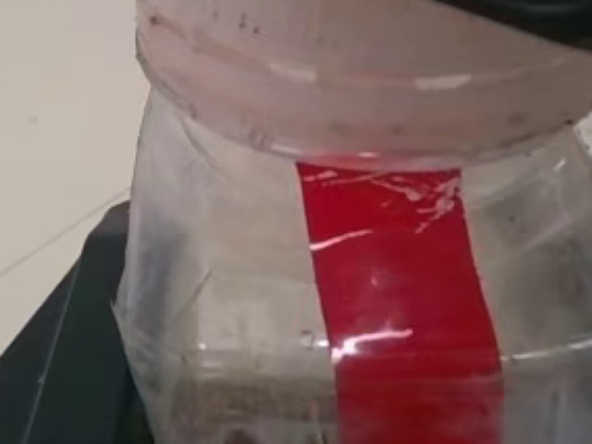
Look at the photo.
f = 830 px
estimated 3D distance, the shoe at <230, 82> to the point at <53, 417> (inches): no shoe in this image
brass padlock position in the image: brass padlock not visible
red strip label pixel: <384, 365>
